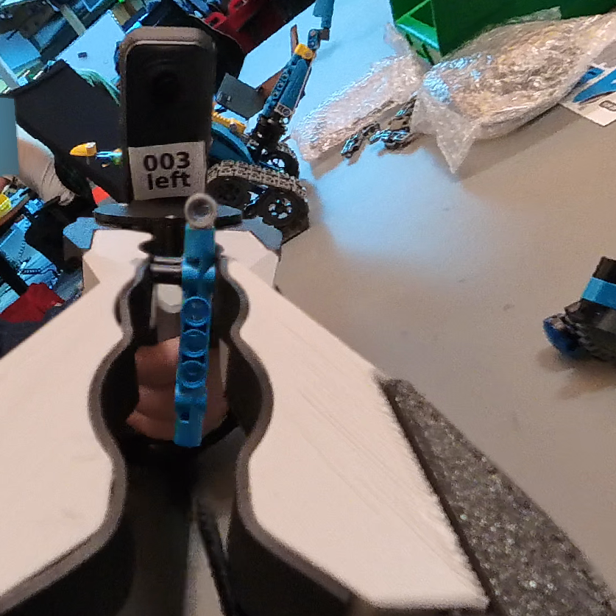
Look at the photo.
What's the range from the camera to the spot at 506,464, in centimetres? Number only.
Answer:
24.0
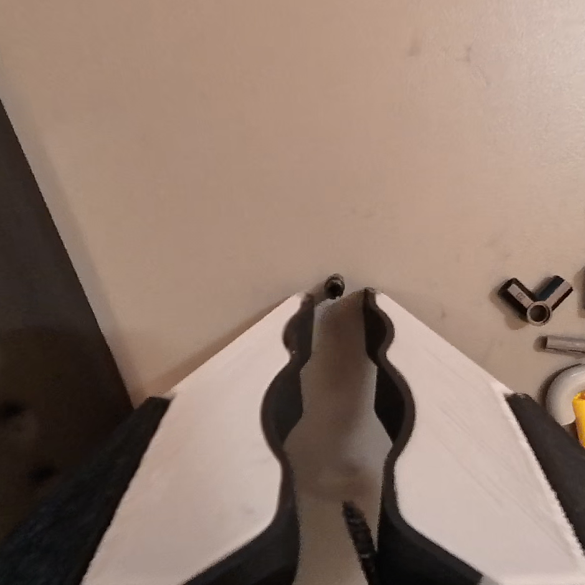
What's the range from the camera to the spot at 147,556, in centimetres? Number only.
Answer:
6.5
